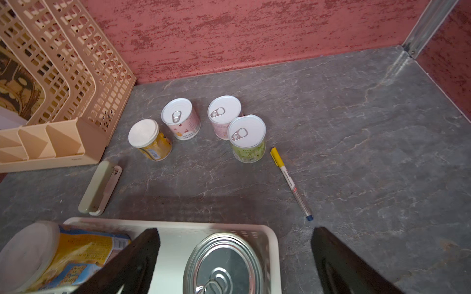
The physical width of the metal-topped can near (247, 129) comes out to 6.7 cm.
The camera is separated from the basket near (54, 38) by 41.9 cm.
